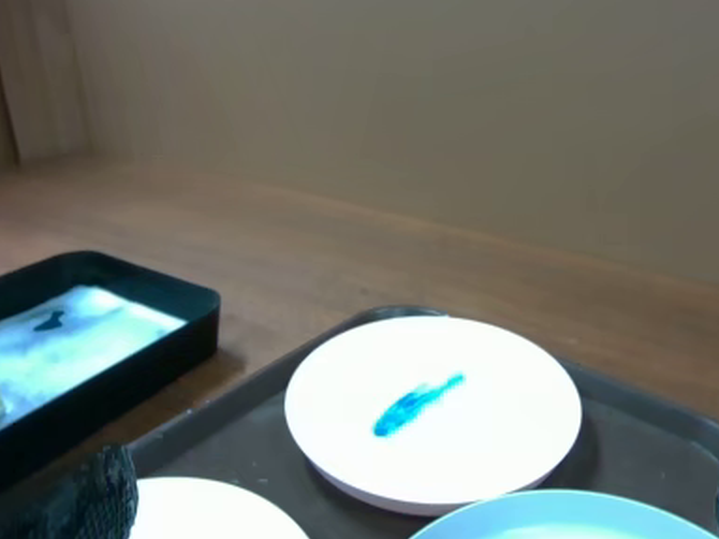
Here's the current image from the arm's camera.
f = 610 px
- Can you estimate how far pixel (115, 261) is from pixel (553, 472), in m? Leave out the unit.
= 0.394
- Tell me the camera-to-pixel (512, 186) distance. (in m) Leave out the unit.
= 0.647
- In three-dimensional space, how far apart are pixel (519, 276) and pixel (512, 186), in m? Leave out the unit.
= 0.114
